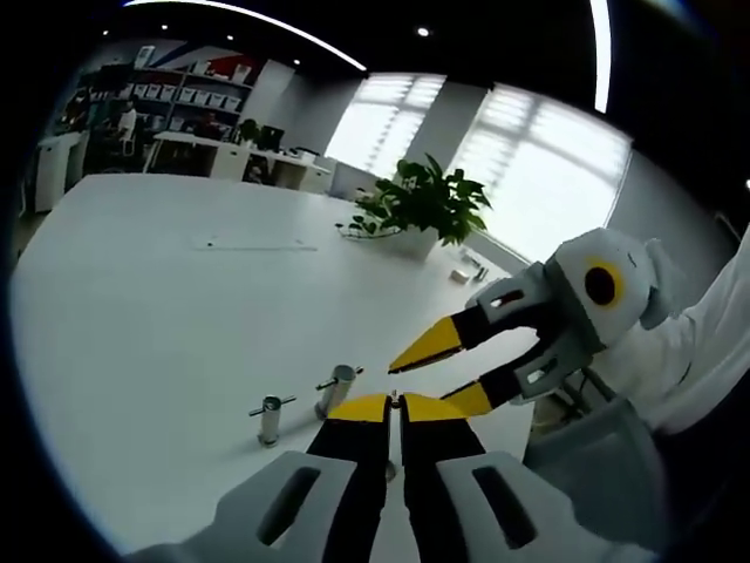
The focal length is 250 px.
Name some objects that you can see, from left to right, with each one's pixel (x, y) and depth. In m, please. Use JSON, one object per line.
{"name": "white storage box", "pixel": [232, 103], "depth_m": 3.004}
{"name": "green potted plant", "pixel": [249, 130], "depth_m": 2.303}
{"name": "small metal cylinder", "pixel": [270, 411], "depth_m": 0.136}
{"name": "white desk", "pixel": [290, 171], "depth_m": 3.028}
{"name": "small metal cylinder", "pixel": [335, 393], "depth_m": 0.196}
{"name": "green potted plant", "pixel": [424, 207], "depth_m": 0.812}

